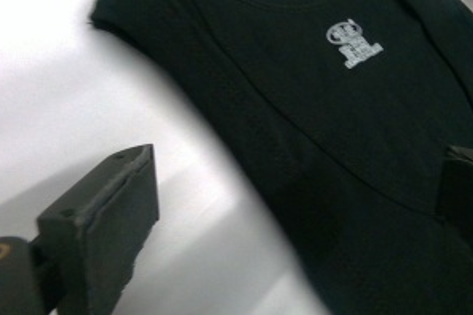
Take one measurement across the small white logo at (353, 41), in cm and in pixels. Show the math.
Actual size ≈ 2.3 cm
Endpoints: (341, 23), (366, 60)
Size in the image = sqrt((366 - 341)^2 + (60 - 23)^2) = 45 px
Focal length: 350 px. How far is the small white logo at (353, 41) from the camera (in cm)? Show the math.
Distance = focal length * actual size / size in the image = 350 * 2.3 / 45 = 17.9 cm
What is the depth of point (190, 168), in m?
0.12
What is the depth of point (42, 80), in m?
0.11
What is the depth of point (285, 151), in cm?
13.2
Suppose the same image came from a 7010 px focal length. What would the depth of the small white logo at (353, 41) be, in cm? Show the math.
Distance = focal length * actual size / size in the image = 7010 * 2.3 / 45 = 358.3 cm
